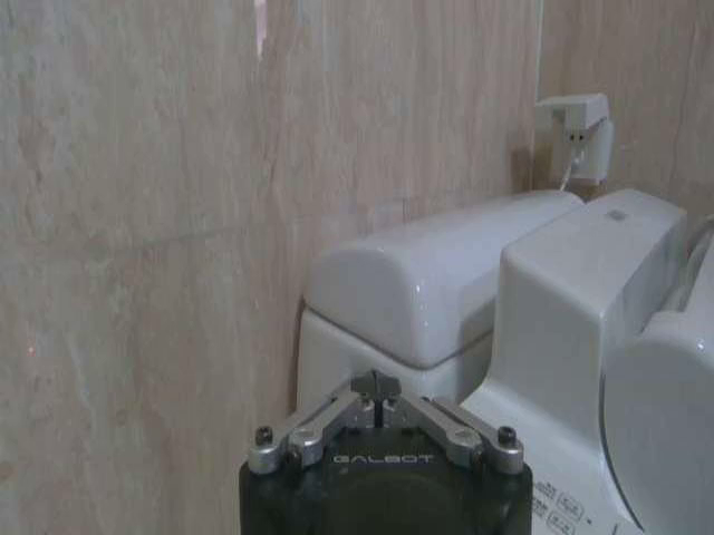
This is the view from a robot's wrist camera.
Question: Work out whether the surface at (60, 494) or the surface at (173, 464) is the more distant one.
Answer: surface at (173, 464)

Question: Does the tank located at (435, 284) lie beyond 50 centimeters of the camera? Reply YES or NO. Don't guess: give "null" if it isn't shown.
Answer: NO.

